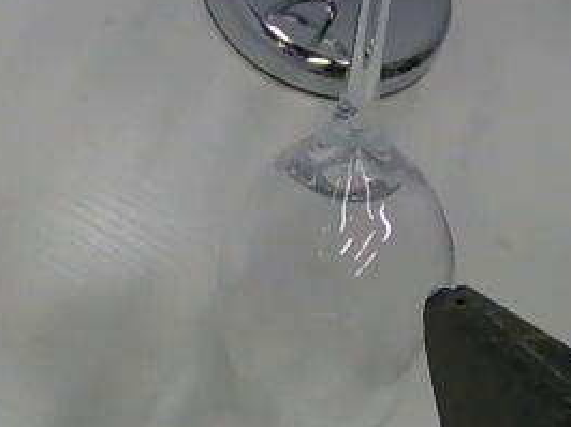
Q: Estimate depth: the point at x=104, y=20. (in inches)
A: Looks like 16.8 in.
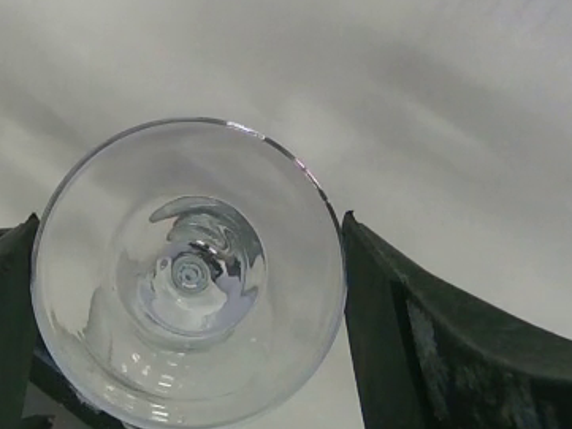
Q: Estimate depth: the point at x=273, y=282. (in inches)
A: Looks like 6.0 in.
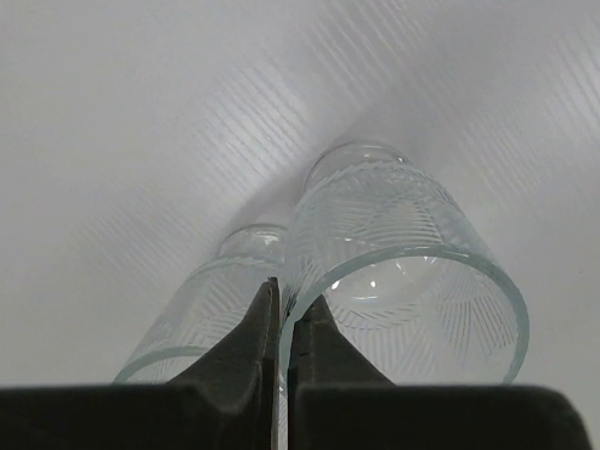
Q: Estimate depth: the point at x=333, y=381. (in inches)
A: Looks like 3.0 in.
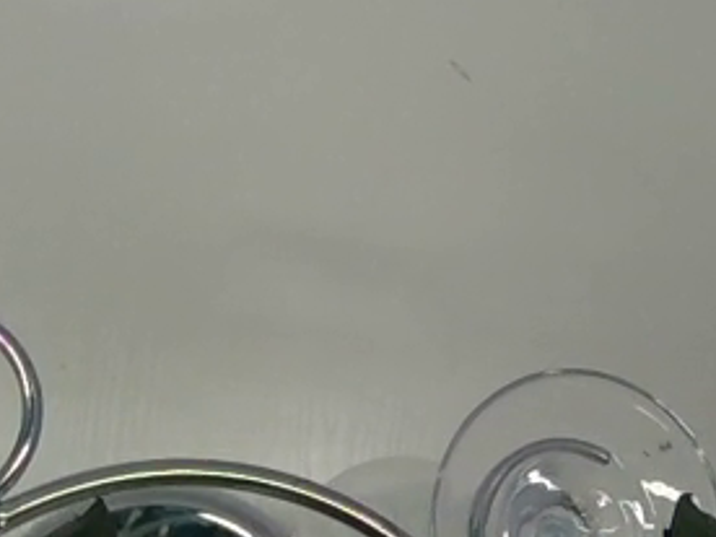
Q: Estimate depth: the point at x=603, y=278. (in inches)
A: Looks like 19.1 in.
